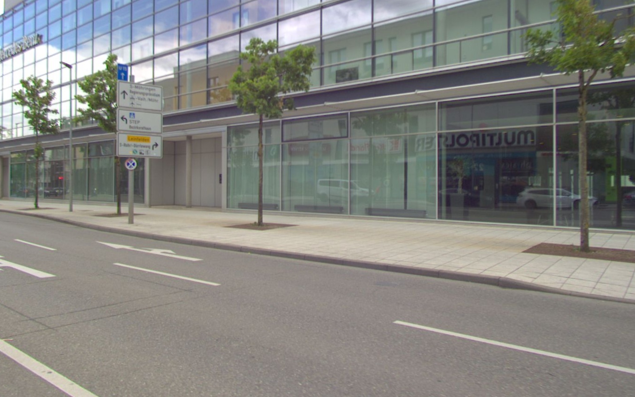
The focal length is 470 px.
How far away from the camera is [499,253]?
10445mm

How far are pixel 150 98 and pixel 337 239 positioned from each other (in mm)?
9748

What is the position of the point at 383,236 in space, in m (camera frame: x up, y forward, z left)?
(-1.06, 13.86, -1.89)

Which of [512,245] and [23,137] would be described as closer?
[512,245]

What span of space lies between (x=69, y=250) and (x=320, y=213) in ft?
34.2

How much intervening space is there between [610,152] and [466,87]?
422 cm

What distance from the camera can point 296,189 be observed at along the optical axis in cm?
2085

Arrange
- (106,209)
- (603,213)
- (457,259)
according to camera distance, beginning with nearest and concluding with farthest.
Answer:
(457,259) → (603,213) → (106,209)

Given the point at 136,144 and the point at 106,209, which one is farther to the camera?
the point at 106,209

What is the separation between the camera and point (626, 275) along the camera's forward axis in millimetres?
8427

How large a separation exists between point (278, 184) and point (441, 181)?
7825 mm

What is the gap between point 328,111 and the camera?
1816 cm

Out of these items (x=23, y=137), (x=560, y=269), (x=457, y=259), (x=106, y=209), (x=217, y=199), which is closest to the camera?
(x=560, y=269)

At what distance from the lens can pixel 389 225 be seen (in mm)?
16925

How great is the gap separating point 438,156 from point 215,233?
318 inches

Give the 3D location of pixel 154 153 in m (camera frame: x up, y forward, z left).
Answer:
(1.72, 17.82, 6.43)

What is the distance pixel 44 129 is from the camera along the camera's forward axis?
27096 millimetres

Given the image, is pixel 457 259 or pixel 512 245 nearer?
pixel 457 259

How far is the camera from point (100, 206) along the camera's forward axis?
30.2m

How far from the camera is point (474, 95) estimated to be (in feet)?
50.3

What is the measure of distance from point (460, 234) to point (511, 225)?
2.16m

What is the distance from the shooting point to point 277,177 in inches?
837

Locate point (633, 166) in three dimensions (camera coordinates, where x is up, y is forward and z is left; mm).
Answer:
(855, 13368, -8518)
